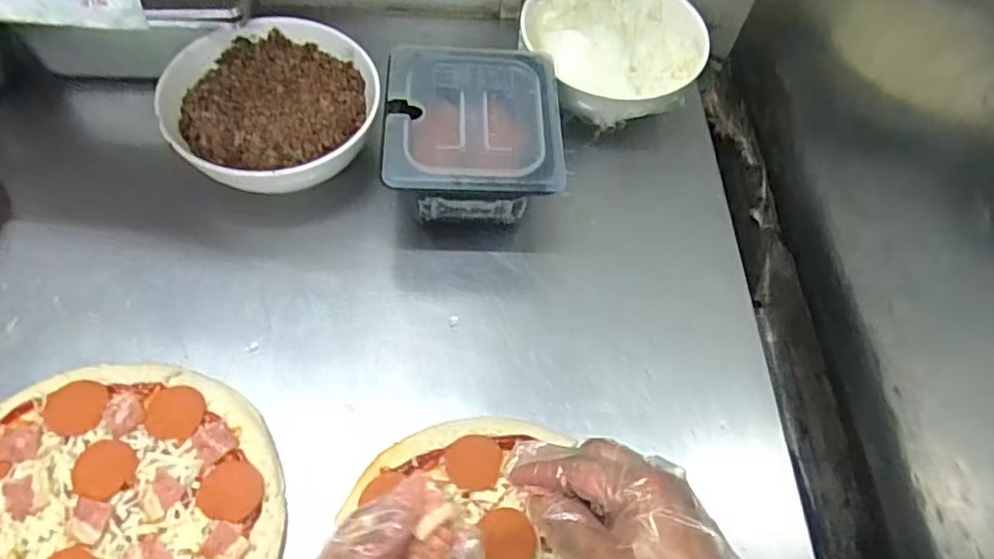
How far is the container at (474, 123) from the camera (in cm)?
62.0
